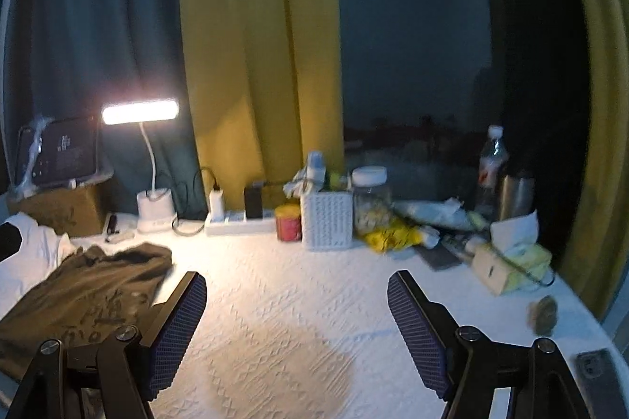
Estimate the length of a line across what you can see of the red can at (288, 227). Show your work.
True size ≈ 7.4 cm
Opposite edges: (287, 205), (289, 241)
Size in the image = √((289 − 287)² + (241 − 205)²) = 36 px
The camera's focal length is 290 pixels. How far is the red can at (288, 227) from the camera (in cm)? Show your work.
Distance = focal length × true size ÷ size in the image = 290 × 7.4 ÷ 36 = 59.6 cm
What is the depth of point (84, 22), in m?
0.471
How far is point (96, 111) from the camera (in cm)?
57.4
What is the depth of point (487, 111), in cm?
80.2
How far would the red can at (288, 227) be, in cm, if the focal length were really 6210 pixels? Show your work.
Distance = focal length × true size ÷ size in the image = 6210 × 7.4 ÷ 36 = 1276.5 cm
